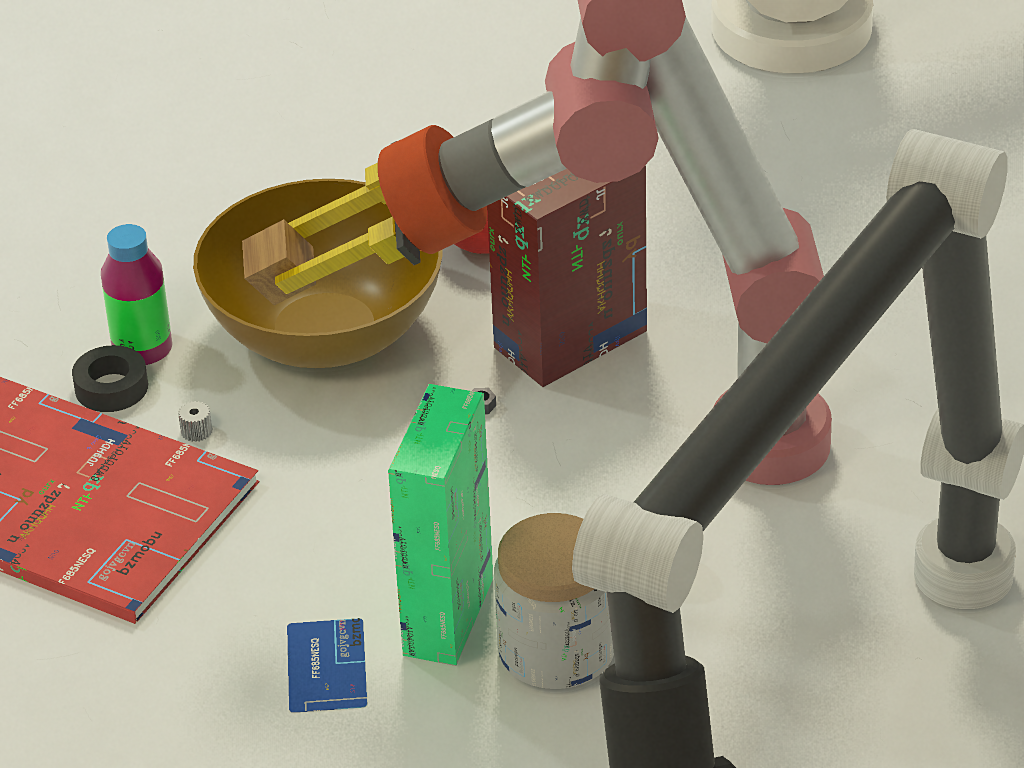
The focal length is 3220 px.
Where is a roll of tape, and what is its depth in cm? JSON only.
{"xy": [112, 391], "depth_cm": 245.0}
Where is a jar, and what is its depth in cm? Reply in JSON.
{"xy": [548, 606], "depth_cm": 217.2}
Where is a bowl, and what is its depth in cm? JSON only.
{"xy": [325, 311], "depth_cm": 253.7}
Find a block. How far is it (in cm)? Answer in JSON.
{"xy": [274, 259], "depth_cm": 222.1}
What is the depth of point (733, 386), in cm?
187.0
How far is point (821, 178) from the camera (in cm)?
265.1
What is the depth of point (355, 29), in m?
2.833
